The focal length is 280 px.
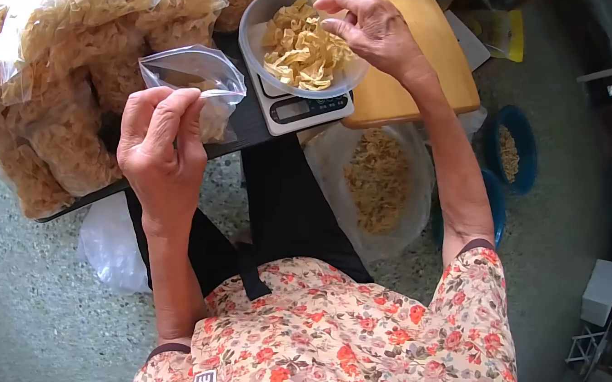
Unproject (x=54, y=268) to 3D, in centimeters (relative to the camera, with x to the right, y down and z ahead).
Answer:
(-96.8, 30.7, 72.8)

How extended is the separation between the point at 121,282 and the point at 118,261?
71mm

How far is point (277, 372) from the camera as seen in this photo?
186 millimetres

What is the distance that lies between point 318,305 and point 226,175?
663 millimetres

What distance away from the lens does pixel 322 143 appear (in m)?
0.723

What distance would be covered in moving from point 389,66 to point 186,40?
0.747 ft

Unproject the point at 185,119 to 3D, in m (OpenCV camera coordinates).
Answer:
(-0.097, -0.060, 0.209)

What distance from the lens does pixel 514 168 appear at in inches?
50.12

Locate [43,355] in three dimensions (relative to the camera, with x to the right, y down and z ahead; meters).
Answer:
(-1.216, 0.805, 0.697)

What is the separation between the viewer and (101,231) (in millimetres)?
667

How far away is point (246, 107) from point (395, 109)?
29.7 cm

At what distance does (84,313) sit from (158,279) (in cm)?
93.0

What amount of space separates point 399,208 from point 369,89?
58.1 centimetres

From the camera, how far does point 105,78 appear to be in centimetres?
26.3

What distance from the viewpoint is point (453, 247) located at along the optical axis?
331 mm

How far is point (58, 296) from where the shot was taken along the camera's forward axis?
737 millimetres

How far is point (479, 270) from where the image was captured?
0.251m

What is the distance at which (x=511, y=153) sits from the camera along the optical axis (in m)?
1.269
